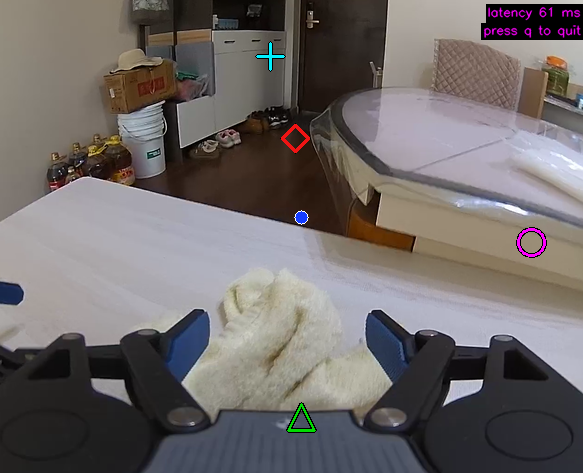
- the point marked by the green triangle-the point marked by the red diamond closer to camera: point marked by the green triangle
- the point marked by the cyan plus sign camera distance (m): 2.9
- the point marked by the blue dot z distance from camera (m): 1.7
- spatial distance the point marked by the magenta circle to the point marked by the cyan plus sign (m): 3.1
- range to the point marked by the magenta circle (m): 0.3
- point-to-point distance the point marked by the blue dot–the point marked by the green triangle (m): 1.7
